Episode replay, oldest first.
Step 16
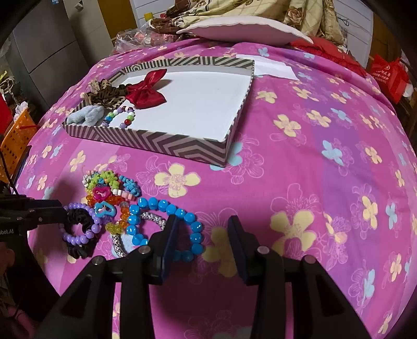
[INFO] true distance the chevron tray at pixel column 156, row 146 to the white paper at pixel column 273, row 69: 302 millimeters
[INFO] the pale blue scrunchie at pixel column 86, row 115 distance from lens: 203 millimeters
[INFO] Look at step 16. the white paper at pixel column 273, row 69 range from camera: 259 millimeters
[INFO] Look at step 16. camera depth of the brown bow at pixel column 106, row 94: 242 millimeters
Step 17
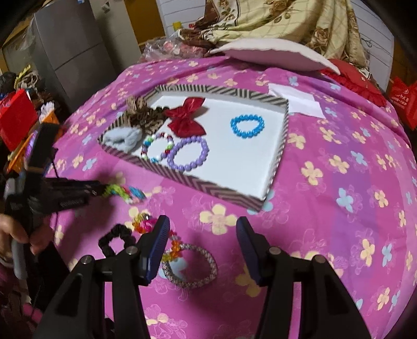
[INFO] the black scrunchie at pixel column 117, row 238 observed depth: 191 millimeters
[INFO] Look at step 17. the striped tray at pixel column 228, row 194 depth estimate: 175 millimeters
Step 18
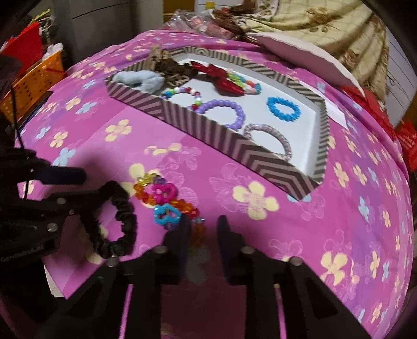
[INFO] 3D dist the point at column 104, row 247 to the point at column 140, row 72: 227 millimeters
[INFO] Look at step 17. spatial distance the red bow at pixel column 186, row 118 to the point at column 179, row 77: 300 millimeters
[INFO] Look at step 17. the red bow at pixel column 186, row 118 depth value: 279 millimeters
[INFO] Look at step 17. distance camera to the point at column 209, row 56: 729 millimeters
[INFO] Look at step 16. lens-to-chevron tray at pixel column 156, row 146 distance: 163 millimeters
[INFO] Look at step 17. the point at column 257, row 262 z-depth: 71 millimeters
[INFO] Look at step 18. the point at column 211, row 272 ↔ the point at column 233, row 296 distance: 28 millimeters
